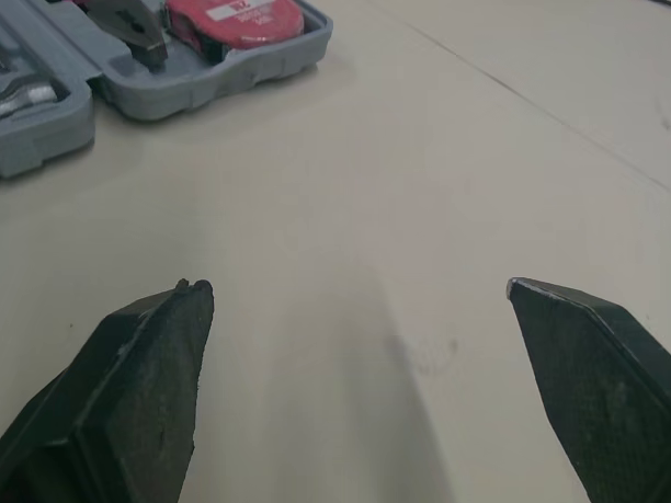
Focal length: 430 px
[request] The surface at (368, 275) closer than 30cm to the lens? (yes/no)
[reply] Yes.
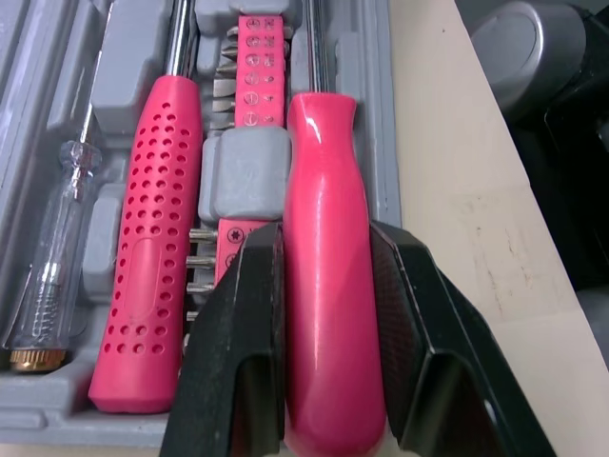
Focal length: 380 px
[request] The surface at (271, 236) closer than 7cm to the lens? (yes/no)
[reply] No.
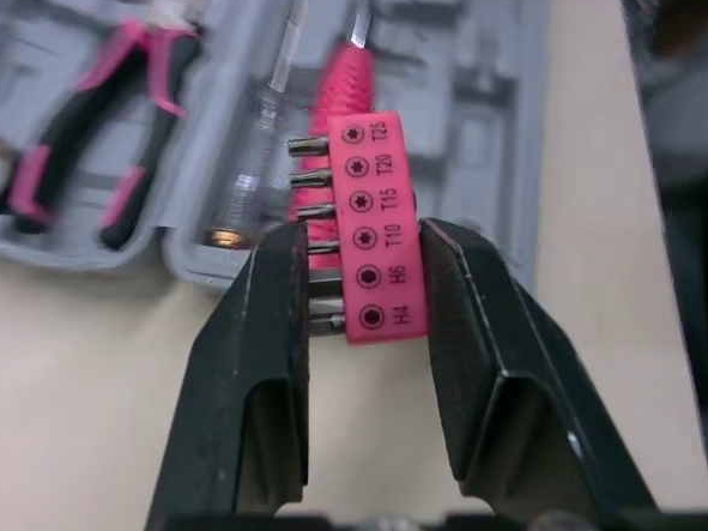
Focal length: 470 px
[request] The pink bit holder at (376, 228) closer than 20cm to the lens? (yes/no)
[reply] Yes.
